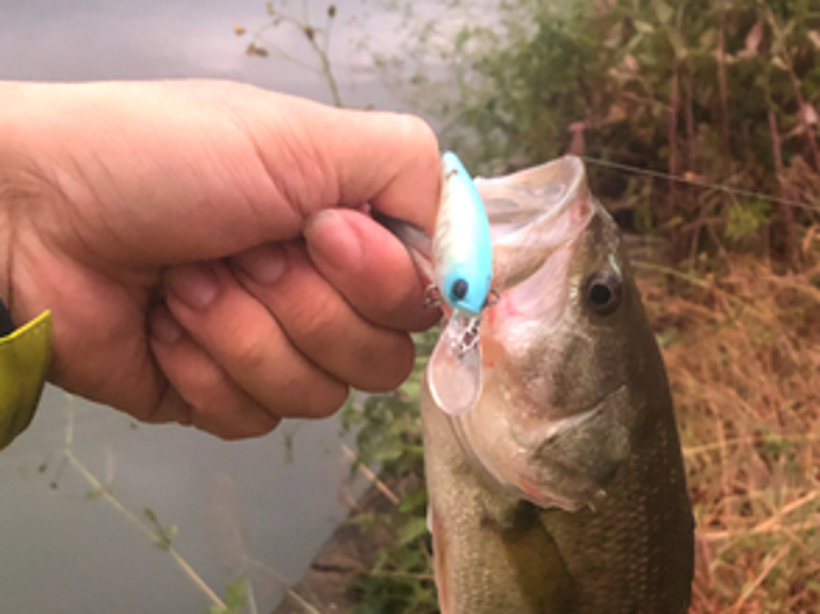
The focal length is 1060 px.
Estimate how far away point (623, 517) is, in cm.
38.3
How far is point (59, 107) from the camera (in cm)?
43.9
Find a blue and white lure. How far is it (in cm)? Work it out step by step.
Location: (458, 288)
Opposite edges: (456, 414), (461, 163)
Size in pixels = sqrt((461 - 456)**2 + (414 - 163)**2) = 251 px
Actual size ~ 7.5 cm
Distance = focal length * actual size / size in pixels = 1060 * 7.5 / 251 = 31.7 cm
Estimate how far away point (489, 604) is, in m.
0.401
